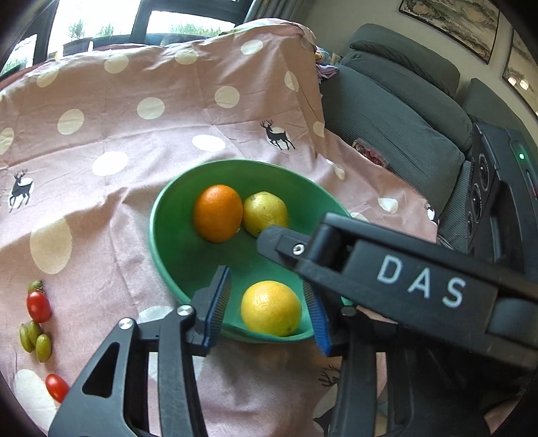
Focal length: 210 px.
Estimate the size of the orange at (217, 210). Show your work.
Actual span: about 6.2 cm
Opposite edges: (214, 242), (221, 184)
Span in the image = sqrt((221 - 214)^2 + (242 - 184)^2) = 58 px
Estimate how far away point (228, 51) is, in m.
0.444
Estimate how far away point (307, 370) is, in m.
0.148
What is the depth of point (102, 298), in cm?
13.6
